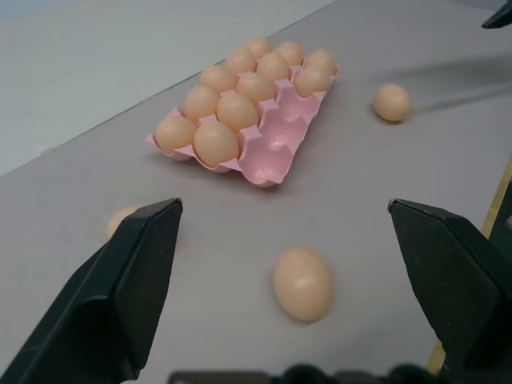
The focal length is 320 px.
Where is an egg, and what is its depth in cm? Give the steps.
Position in the image: (302, 279)
Edge pixels: (303, 249), (303, 320)
Span in pixels = 320 − 249 = 71 px
True span ≈ 4.4 cm
Depth = focal length × true span / span in pixels = 320 × 4.4 / 71 = 19.8 cm
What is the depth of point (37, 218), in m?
0.261
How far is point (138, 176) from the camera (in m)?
0.295
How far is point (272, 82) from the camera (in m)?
0.342
